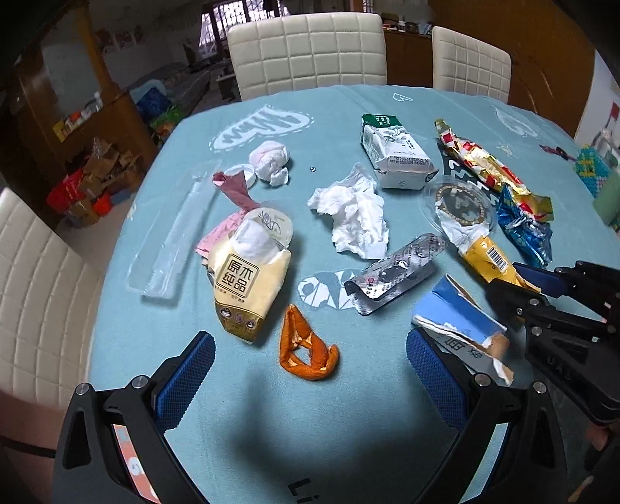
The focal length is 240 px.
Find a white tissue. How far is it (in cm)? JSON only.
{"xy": [360, 232], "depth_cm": 18.0}
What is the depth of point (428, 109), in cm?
34.0
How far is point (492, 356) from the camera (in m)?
0.13
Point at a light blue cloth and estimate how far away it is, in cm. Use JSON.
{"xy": [364, 431], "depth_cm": 11.9}
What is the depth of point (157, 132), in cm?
176.2
